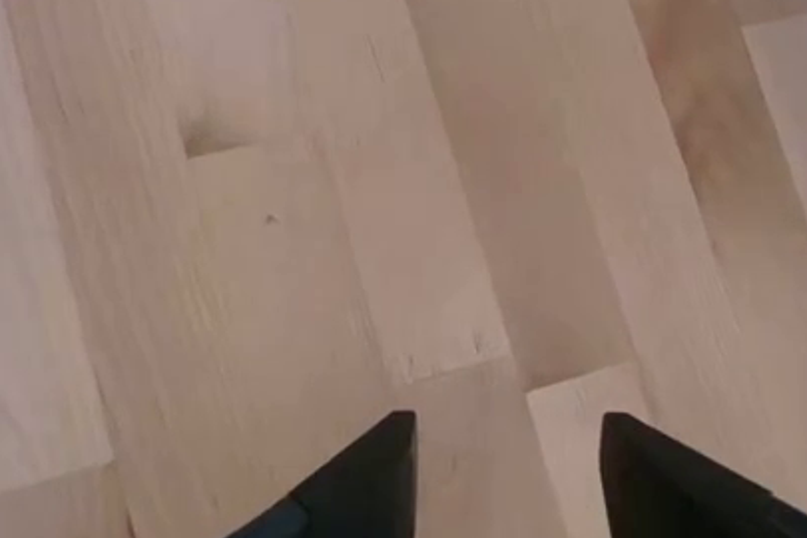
The remaining forward travel before the fingers are even with the plank located at (570, 405) is 0.120 meters.
In this image, the plank located at (570, 405) sits on the gripper's right.
